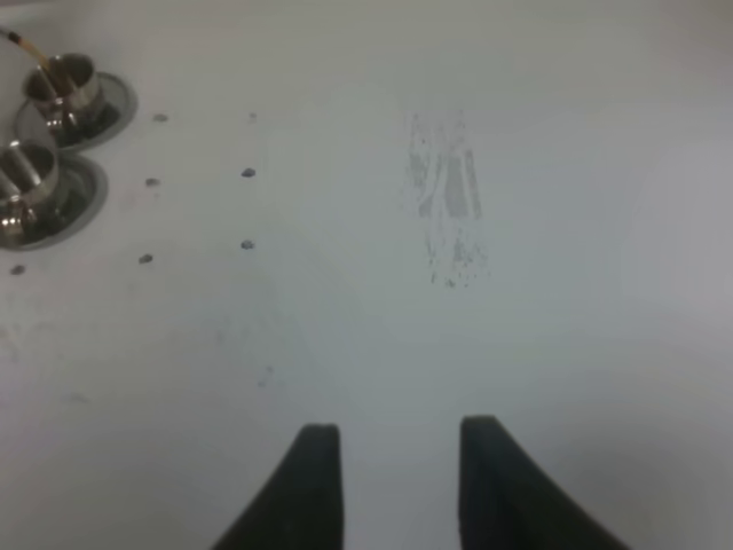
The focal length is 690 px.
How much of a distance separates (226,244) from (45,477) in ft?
0.61

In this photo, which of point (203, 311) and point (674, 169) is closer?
point (203, 311)

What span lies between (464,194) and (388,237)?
0.217 ft

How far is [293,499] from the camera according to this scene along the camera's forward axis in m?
0.09

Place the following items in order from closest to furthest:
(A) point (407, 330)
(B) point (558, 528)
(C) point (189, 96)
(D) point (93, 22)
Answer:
(B) point (558, 528), (A) point (407, 330), (C) point (189, 96), (D) point (93, 22)

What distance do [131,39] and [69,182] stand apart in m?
0.21

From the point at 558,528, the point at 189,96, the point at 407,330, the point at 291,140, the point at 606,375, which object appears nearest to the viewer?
the point at 558,528

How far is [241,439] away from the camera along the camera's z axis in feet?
1.31

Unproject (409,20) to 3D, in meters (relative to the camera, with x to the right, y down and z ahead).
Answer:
(0.042, -0.237, 0.634)

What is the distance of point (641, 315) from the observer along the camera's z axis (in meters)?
0.42

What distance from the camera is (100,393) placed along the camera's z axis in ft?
1.40

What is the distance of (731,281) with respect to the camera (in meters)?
0.43

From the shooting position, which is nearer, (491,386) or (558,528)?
(558,528)

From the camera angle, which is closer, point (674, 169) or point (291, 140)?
point (674, 169)

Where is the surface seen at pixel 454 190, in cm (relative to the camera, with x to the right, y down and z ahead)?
(6.5, -6.5, 50.0)

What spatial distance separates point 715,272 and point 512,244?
0.12 m

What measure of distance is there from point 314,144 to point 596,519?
336 mm

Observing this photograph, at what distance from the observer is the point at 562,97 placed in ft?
1.80

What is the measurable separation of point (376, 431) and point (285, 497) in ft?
1.01

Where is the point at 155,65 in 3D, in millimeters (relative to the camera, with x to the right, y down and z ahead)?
(-188, -193, 626)

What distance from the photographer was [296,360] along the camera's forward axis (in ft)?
1.40

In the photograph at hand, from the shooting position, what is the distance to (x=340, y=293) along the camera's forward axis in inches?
17.88

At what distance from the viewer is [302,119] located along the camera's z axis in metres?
0.56
